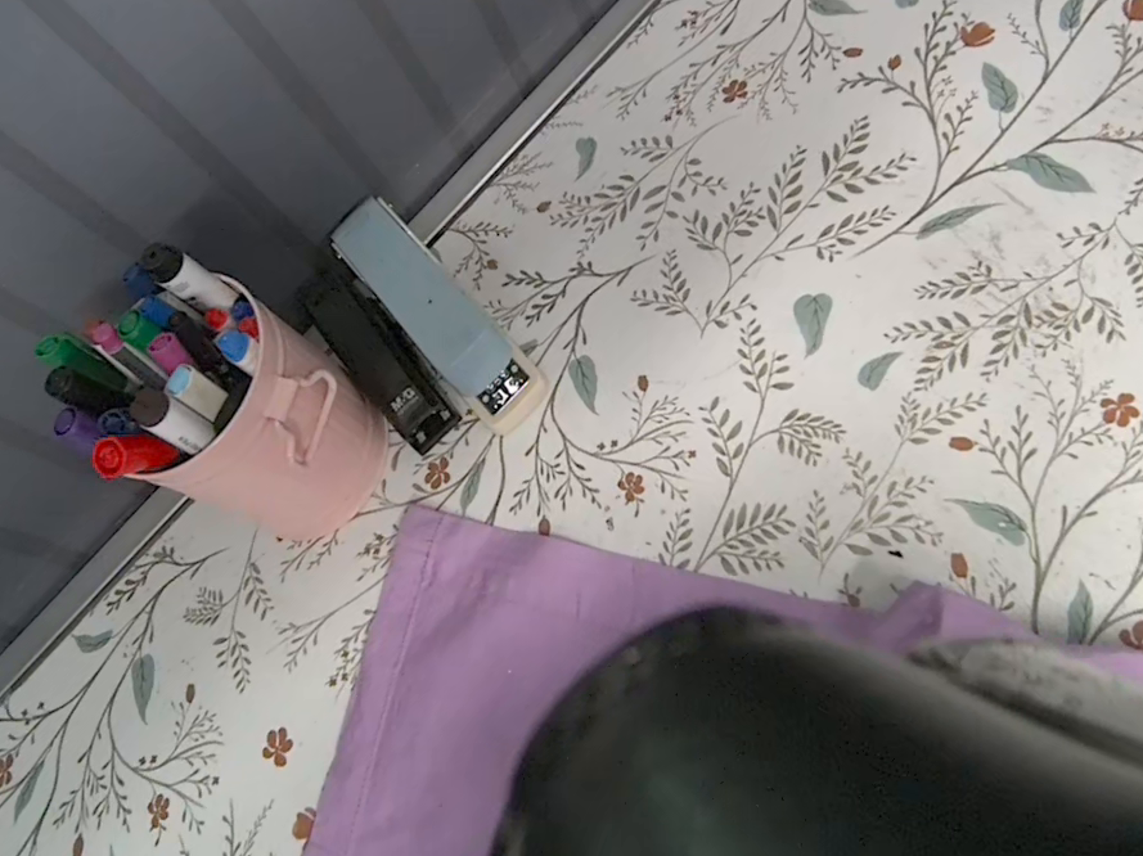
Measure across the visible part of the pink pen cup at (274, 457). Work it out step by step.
True span ≈ 8.2 cm
Endpoints: (239, 514), (335, 361)
Span in pixels = √((335 - 239)² + (514 - 361)²) = 181 px
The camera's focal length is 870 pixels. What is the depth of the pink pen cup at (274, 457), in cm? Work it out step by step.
Depth = focal length · true span / span in pixels = 870 · 8.2 / 181 = 39.4 cm
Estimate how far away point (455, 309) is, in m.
0.42
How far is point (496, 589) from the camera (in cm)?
41.4
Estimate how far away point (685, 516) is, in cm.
40.9
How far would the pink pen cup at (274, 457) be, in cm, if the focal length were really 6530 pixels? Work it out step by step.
Depth = focal length · true span / span in pixels = 6530 · 8.2 / 181 = 295.8 cm
